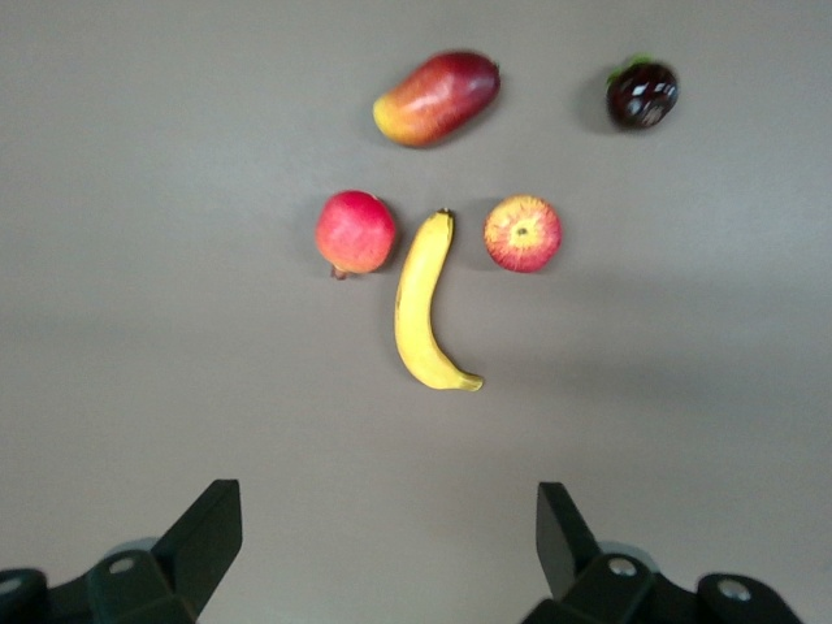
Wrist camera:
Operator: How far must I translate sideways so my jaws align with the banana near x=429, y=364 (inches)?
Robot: 0.8 inches right
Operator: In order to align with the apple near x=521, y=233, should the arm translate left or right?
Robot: right
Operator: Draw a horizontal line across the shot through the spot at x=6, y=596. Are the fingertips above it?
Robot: yes
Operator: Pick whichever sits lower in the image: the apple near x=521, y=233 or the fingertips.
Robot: the fingertips
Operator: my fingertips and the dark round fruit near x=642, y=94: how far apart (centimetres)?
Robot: 43.5 centimetres
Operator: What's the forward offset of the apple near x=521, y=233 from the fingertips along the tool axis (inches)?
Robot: 12.1 inches
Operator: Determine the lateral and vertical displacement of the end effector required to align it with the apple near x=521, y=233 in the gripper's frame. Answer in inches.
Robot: 4.0 inches right and 4.4 inches up
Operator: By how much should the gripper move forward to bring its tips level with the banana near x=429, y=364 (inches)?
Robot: 14.0 inches
